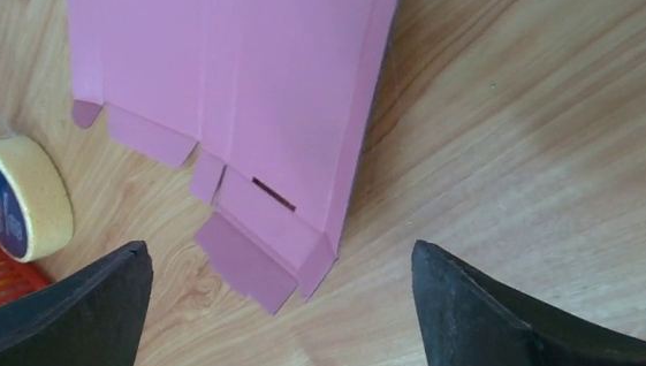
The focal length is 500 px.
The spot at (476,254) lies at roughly 0.207 meters from the camera.
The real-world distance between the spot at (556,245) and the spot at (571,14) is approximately 0.081 meters.
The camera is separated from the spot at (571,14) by 0.164 meters.
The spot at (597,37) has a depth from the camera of 0.162 meters.
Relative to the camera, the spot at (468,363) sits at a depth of 0.104 meters.
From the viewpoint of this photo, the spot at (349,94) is 0.202 meters away.
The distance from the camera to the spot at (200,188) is 0.290 meters.
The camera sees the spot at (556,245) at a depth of 0.188 meters.
